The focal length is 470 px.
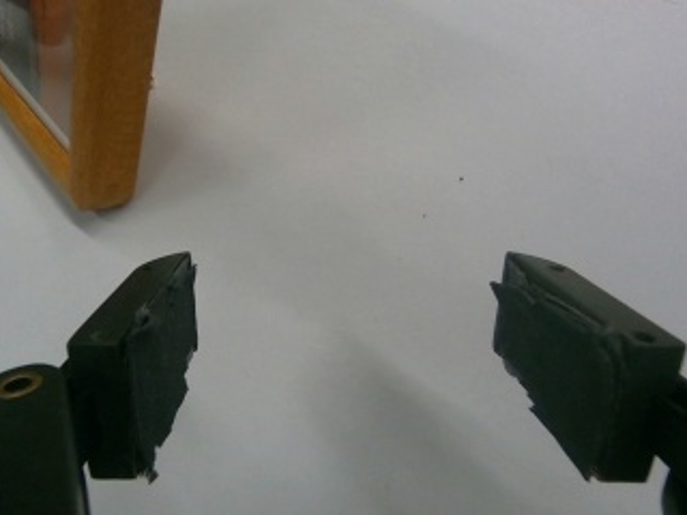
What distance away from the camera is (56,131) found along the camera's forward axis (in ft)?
0.536

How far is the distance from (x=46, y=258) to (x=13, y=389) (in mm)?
113

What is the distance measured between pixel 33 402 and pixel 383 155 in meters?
0.159

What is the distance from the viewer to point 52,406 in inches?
2.26

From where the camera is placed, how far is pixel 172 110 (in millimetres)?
203

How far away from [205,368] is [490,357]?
86 mm

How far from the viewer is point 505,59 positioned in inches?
9.32

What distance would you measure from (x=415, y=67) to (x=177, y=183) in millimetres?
129

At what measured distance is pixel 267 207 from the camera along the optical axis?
17.4cm

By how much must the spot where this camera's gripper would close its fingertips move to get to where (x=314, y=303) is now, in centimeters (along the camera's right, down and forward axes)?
(-0.9, 0.9, 4.0)

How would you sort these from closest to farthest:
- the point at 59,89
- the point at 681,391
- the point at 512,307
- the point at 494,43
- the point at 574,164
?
the point at 681,391 < the point at 512,307 < the point at 59,89 < the point at 574,164 < the point at 494,43

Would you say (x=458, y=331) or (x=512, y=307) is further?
(x=458, y=331)

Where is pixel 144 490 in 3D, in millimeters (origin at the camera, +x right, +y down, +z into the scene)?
(-52, 61, 118)

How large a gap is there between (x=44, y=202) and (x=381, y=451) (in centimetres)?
15.2

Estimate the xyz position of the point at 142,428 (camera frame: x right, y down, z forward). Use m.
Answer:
(-0.031, 0.026, 0.069)

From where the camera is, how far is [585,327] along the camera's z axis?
75 millimetres

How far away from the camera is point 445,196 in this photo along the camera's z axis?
0.182 meters

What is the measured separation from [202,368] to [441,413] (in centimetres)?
7.1

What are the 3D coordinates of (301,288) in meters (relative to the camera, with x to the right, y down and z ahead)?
(-0.014, 0.010, 0.155)

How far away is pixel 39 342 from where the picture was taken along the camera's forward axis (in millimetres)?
139

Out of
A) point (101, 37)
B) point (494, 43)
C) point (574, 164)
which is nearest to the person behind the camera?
point (101, 37)

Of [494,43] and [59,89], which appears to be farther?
[494,43]

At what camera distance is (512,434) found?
132 mm

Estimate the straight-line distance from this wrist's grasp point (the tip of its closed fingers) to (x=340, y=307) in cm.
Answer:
4.0

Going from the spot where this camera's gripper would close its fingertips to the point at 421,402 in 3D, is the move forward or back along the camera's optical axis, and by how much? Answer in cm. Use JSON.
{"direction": "forward", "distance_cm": 2.3}

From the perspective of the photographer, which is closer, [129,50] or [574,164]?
[129,50]

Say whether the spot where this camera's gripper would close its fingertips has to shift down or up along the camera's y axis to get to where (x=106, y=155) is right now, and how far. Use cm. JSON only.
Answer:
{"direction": "up", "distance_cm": 4.1}
